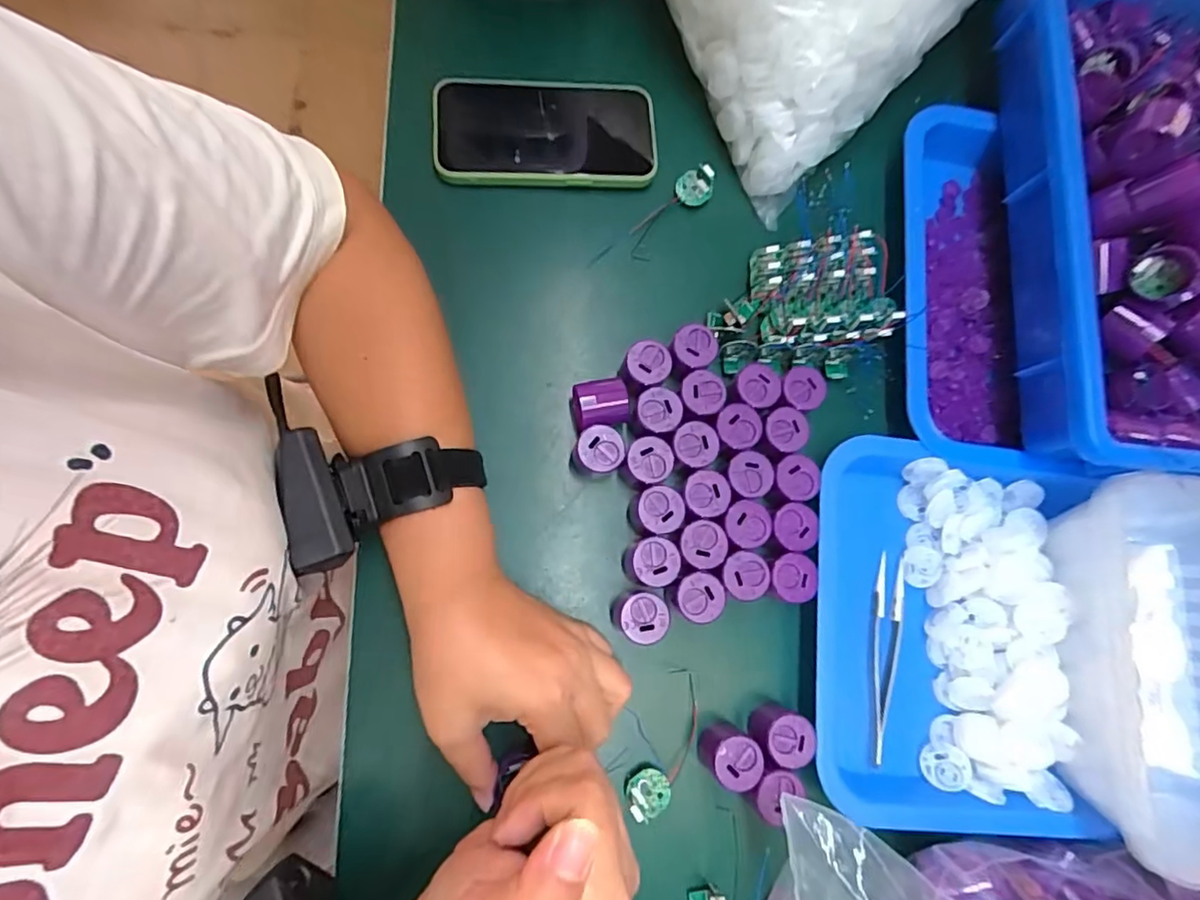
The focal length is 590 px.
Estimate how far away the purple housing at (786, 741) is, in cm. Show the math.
Edge pixels: (749, 733), (815, 733)
Actual span ≈ 3.9 cm
Apparent span = 815 − 749 = 66 px
Distance from the camera = focal length × actual span / apparent span = 590 × 3.9 / 66 = 34.9 cm
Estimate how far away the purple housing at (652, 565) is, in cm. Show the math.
Edge pixels: (623, 562), (681, 562)
Actual span ≈ 3.5 cm
Apparent span = 681 − 623 = 58 px
Distance from the camera = focal length × actual span / apparent span = 590 × 3.5 / 58 = 35.6 cm
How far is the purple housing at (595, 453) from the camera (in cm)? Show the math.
Edge pixels: (572, 452), (626, 451)
Actual span ≈ 3.3 cm
Apparent span = √((626 − 572)² + (452 − 451)²) = 54 px
Distance from the camera = focal length × actual span / apparent span = 590 × 3.3 / 54 = 36.1 cm
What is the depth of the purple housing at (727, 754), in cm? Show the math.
Edge pixels: (731, 725), (732, 792)
Actual span ≈ 3.8 cm
Apparent span = √((732 − 731)² + (792 − 725)²) = 67 px
Distance from the camera = focal length × actual span / apparent span = 590 × 3.8 / 67 = 33.5 cm
